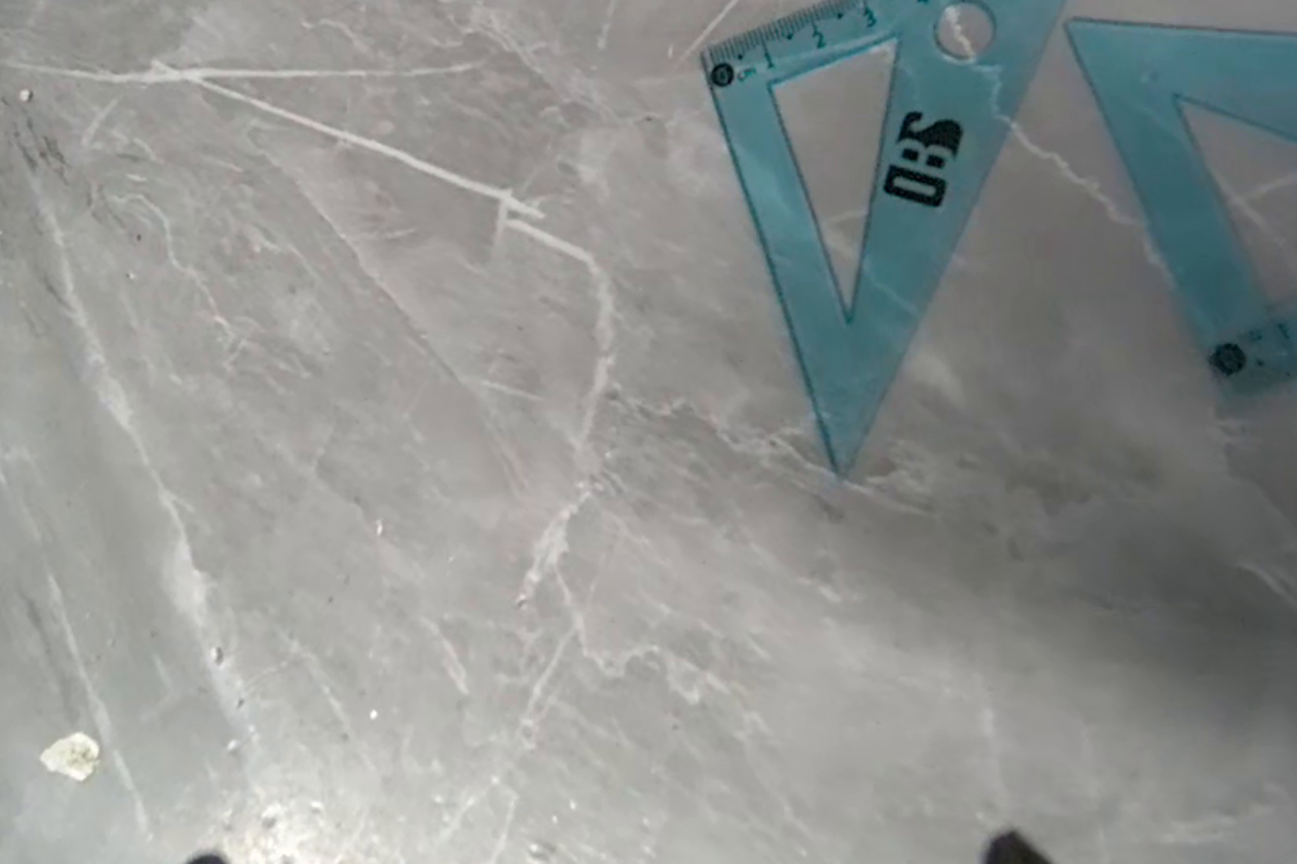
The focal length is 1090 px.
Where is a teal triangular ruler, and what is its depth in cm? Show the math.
Location: (949, 116)
Edges: (703, 58), (981, 187)
Size in the image = sqrt((981 - 703)^2 + (187 - 58)^2) = 306 px
True size ≈ 5.6 cm
Distance from the camera = focal length * true size / size in the image = 1090 * 5.6 / 306 = 19.9 cm
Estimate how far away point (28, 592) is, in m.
0.23
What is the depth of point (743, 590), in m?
0.20
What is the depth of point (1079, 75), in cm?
19.5
